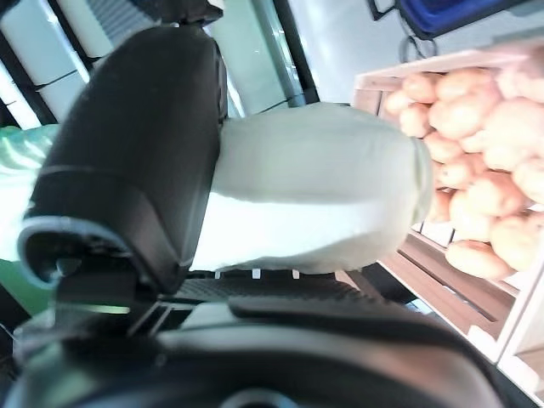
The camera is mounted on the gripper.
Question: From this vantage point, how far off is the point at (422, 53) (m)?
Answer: 0.566 m from the camera.

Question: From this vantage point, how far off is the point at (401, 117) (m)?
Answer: 0.556 m from the camera.

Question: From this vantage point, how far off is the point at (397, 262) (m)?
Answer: 0.539 m from the camera.

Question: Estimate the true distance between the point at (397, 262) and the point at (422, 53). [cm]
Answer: Straight line: 45.9 cm.

